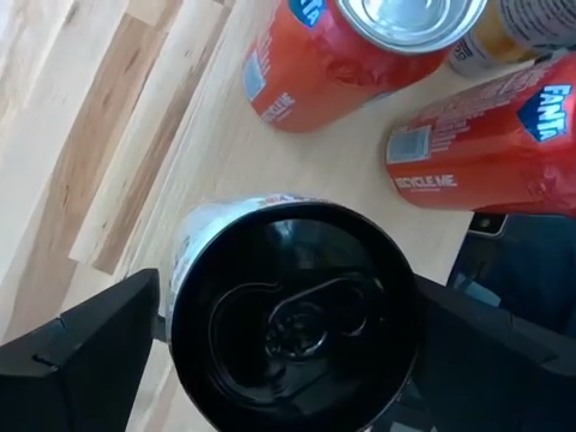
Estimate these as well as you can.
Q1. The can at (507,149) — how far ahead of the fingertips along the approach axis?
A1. 57 mm

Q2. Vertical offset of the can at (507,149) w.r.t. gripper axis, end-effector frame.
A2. Up by 29 mm

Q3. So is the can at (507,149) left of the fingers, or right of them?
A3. Right

